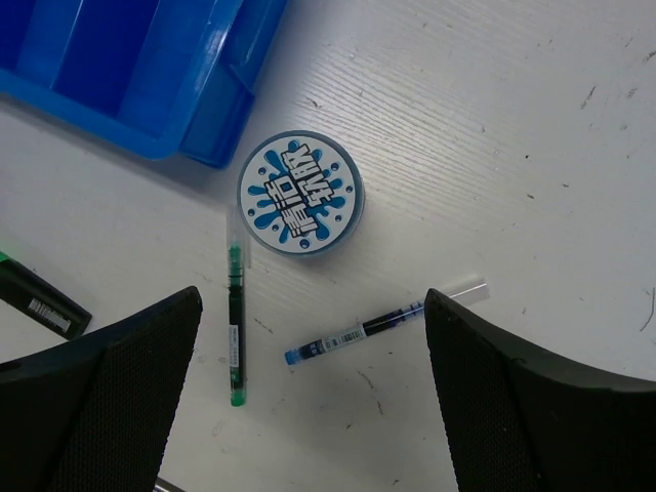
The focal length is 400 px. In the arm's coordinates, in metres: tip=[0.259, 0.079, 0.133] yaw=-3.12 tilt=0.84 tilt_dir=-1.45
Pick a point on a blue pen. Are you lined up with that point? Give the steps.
Blue pen: pixel (369, 327)
Going straight down, the gripper lands at: (339, 267)
Gap right in the picture ≈ 0.021 m
Gap up in the picture ≈ -0.039 m
Picture right, in the arm's axes = (cos(yaw), sin(yaw)) = (cos(-3.12), sin(-3.12)) = (-1.000, -0.022)
Picture up, in the arm's axes = (-sin(yaw), cos(yaw)) = (0.022, -1.000)
Move = gap right * picture right + gap up * picture up = 0.021 * (-1.000, -0.022) + (-0.039) * (0.022, -1.000) = (-0.022, 0.039) m
Goal = tip + move = (0.259, 0.079) + (-0.022, 0.039) = (0.237, 0.118) m
Length of the move = sqrt((-0.022)^2 + 0.039^2) = 0.045 m
Lined up (within 0.02 m)? 0.045 >= 0.02, so no
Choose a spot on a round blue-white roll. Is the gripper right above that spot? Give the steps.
Round blue-white roll: pixel (299, 191)
Going straight down, the gripper lands at: (339, 267)
Gap right in the picture ≈ -0.014 m
Gap up in the picture ≈ 0.044 m
Picture right, in the arm's axes = (cos(yaw), sin(yaw)) = (cos(-3.12), sin(-3.12)) = (-1.000, -0.022)
Picture up, in the arm's axes = (-sin(yaw), cos(yaw)) = (0.022, -1.000)
Move = gap right * picture right + gap up * picture up = -0.014 * (-1.000, -0.022) + 0.044 * (0.022, -1.000) = (0.015, -0.044) m
Goal = tip + move = (0.259, 0.079) + (0.015, -0.044) = (0.274, 0.035) m
Length of the move = sqrt(0.015^2 + (-0.044)^2) = 0.046 m
Lined up (within 0.02 m)? 0.046 >= 0.02, so no
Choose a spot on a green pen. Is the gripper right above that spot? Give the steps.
Green pen: pixel (237, 328)
Going straight down, the gripper lands at: (339, 267)
Gap right in the picture ≈ -0.069 m
Gap up in the picture ≈ -0.044 m
Picture right, in the arm's axes = (cos(yaw), sin(yaw)) = (cos(-3.12), sin(-3.12)) = (-1.000, -0.022)
Picture up, in the arm's axes = (-sin(yaw), cos(yaw)) = (0.022, -1.000)
Move = gap right * picture right + gap up * picture up = -0.069 * (-1.000, -0.022) + (-0.044) * (0.022, -1.000) = (0.068, 0.046) m
Goal = tip + move = (0.259, 0.079) + (0.068, 0.046) = (0.327, 0.125) m
Length of the move = sqrt(0.068^2 + 0.046^2) = 0.082 m
Lined up (within 0.02 m)? 0.082 >= 0.02, so no
